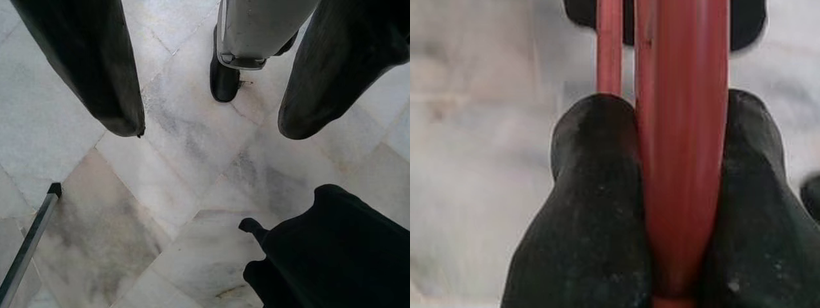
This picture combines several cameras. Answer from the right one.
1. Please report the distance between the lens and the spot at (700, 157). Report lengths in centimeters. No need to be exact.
Approximately 6 centimeters.
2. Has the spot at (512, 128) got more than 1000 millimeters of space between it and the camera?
no
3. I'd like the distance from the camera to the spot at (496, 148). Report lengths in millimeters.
Somewhere near 789 millimeters.
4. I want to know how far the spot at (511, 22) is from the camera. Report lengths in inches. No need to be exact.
About 33 inches from the camera.
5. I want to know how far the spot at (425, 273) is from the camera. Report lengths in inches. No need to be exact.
The camera is 29 inches from the spot at (425, 273).
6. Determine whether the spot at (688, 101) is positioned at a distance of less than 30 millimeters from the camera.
no
